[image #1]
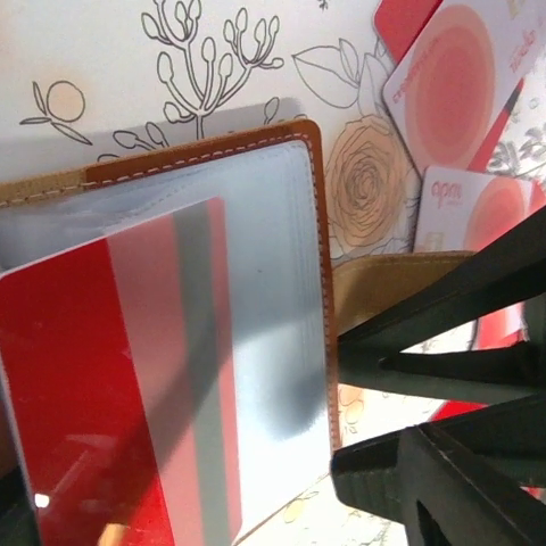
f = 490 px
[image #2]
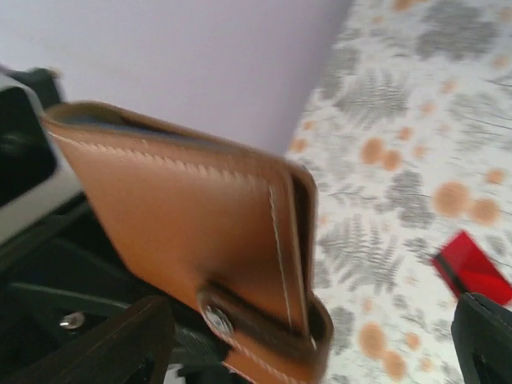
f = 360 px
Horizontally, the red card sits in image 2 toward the right.
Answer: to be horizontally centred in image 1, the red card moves right.
